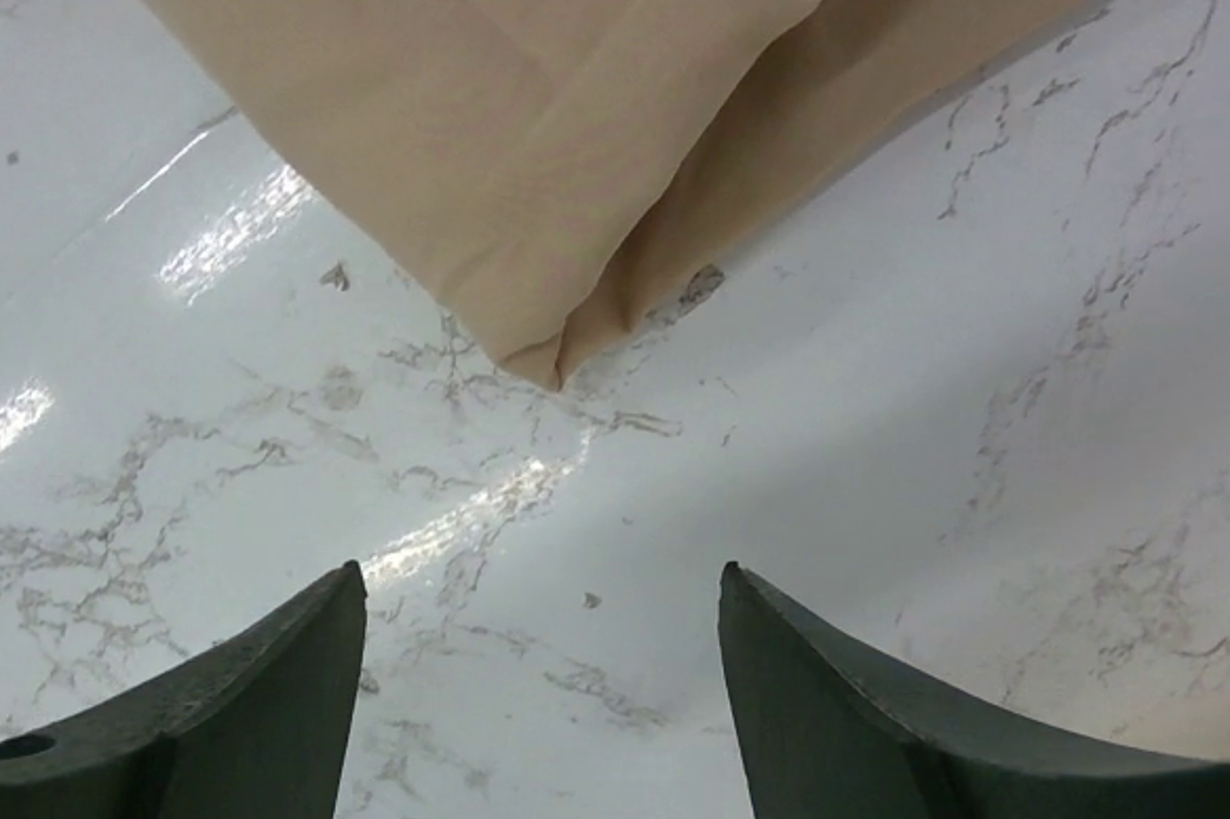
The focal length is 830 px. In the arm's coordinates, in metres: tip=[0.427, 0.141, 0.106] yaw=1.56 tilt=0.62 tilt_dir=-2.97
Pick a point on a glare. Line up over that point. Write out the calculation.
Glare: pixel (17, 414)
Spot straight below the gripper: (585, 469)
Error right in the picture ≈ -0.184 m
Error up in the picture ≈ 0.013 m
Picture right, in the arm's axes = (cos(yaw), sin(yaw)) = (cos(1.56), sin(1.56)) = (0.011, 1.000)
Picture up, in the arm's axes = (-sin(yaw), cos(yaw)) = (-1.000, 0.011)
Move = error right · picture right + error up · picture up = -0.184 · (0.011, 1.000) + 0.013 · (-1.000, 0.011) = (-0.015, -0.184) m
Goal = tip + move = (0.427, 0.141) + (-0.015, -0.184) = (0.412, -0.043) m
Length of the move = √((-0.015)² + (-0.184)²) = 0.185 m
Lined up already (within 0.02 m)? 0.185 ≥ 0.02, so no
